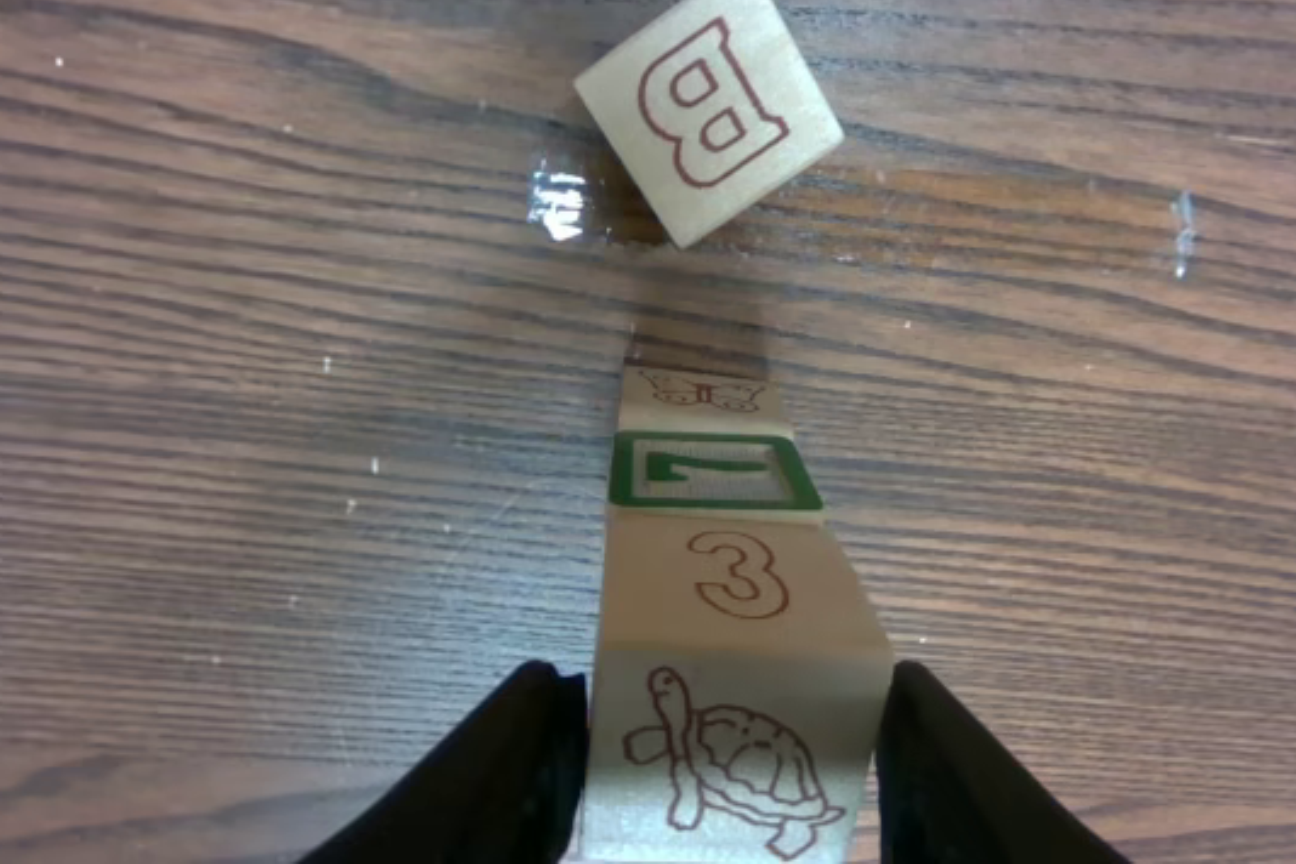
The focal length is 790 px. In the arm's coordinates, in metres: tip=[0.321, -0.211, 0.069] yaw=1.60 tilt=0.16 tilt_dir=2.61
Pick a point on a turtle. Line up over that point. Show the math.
Turtle: at (741, 763)
Where the gripper would land: (696, 707)
Error right in the picture: about 0.003 m
Error up in the picture: about 0.004 m
Picture right, in the arm's axes = (cos(yaw), sin(yaw)) = (cos(1.60), sin(1.60)) = (-0.029, 1.000)
Picture up, in the arm's axes = (-sin(yaw), cos(yaw)) = (-1.000, -0.029)
Move = error right * picture right + error up * picture up = 0.003 * (-0.029, 1.000) + 0.004 * (-1.000, -0.029) = (-0.004, 0.003) m
Target = tip + move = (0.321, -0.211) + (-0.004, 0.003) = (0.317, -0.208) m
Length of the move = sqrt((-0.004)^2 + 0.003^2) = 0.005 m
Lined up to begin with (within 0.02 m)? 0.005 < 0.02, so yes
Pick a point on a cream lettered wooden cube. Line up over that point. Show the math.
Cream lettered wooden cube: at (705, 98)
Where the gripper would land: (696, 707)
Error right in the picture: about 0.003 m
Error up in the picture: about 0.072 m
Picture right, in the arm's axes = (cos(yaw), sin(yaw)) = (cos(1.60), sin(1.60)) = (-0.029, 1.000)
Picture up, in the arm's axes = (-sin(yaw), cos(yaw)) = (-1.000, -0.029)
Move = error right * picture right + error up * picture up = 0.003 * (-0.029, 1.000) + 0.072 * (-1.000, -0.029) = (-0.072, 0.001) m
Target = tip + move = (0.321, -0.211) + (-0.072, 0.001) = (0.249, -0.210) m
Length of the move = sqrt((-0.072)^2 + 0.001^2) = 0.072 m
Lined up to begin with (within 0.02 m)? 0.072 >= 0.02, so no
